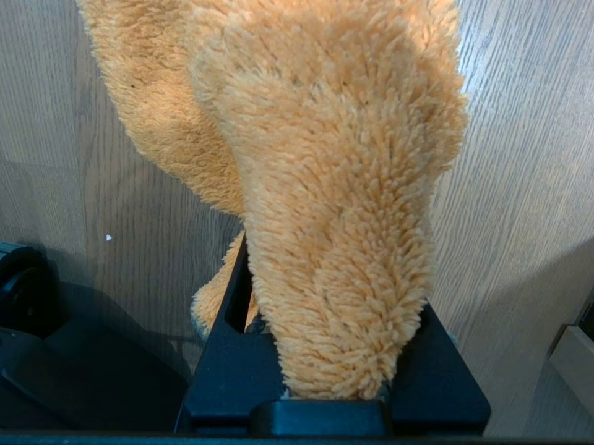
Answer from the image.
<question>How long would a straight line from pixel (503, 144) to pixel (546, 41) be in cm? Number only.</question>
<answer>10.6</answer>
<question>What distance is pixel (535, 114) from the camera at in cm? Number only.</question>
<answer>42.7</answer>
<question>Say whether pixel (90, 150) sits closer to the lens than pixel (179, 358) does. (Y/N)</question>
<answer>Y</answer>
